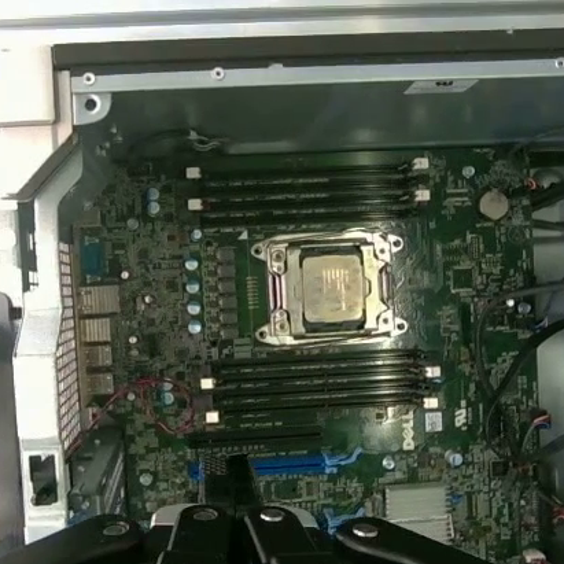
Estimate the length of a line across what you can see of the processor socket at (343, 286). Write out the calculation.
Physical size ≈ 8.1 cm
Endpoints: (268, 290), (390, 284)
Size in the image = √((390 - 268)² + (290 - 284)²) = 122 px
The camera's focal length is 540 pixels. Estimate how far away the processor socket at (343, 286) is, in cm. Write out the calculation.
Distance = focal length × physical size / size in the image = 540 × 8.1 / 122 = 35.9 cm
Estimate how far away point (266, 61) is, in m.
0.210
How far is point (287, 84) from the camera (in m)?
0.211
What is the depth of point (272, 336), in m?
0.360
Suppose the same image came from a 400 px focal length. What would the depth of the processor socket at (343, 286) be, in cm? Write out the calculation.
Distance = focal length × physical size / size in the image = 400 × 8.1 / 122 = 26.6 cm
